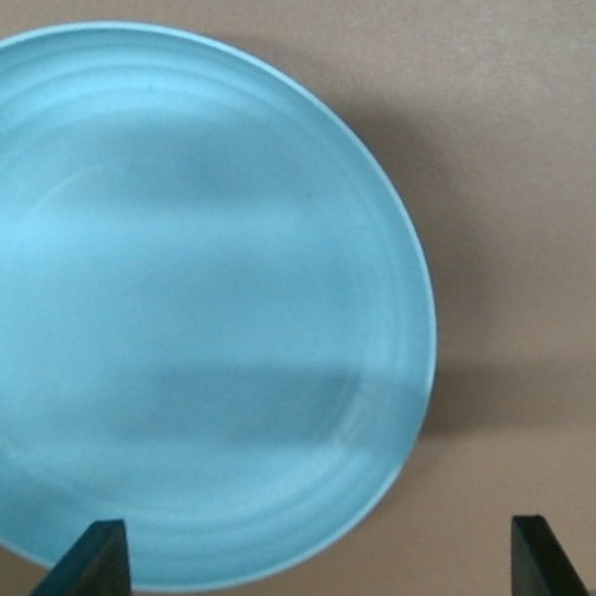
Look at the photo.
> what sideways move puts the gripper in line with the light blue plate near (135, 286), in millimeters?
71 mm to the left
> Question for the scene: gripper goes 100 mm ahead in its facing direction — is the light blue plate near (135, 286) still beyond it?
no
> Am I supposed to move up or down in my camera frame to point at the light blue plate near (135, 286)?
up
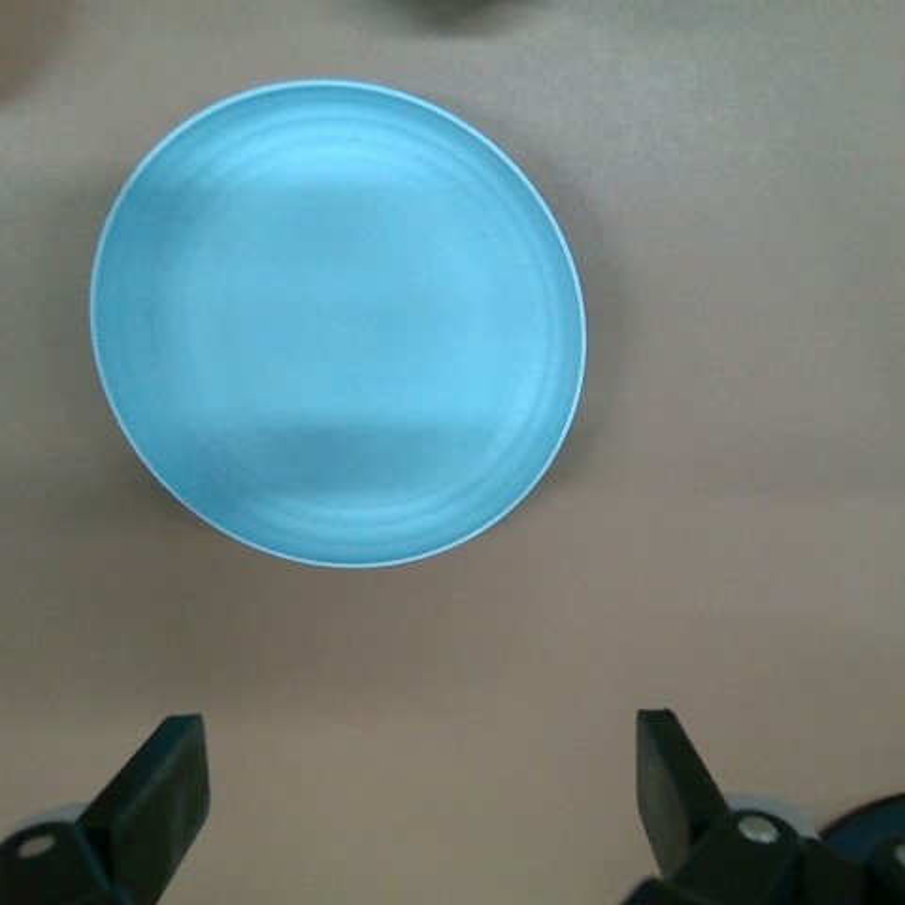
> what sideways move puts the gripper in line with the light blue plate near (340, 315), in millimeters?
44 mm to the left
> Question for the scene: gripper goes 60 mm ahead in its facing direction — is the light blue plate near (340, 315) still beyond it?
yes
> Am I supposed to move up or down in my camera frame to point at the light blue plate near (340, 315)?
up
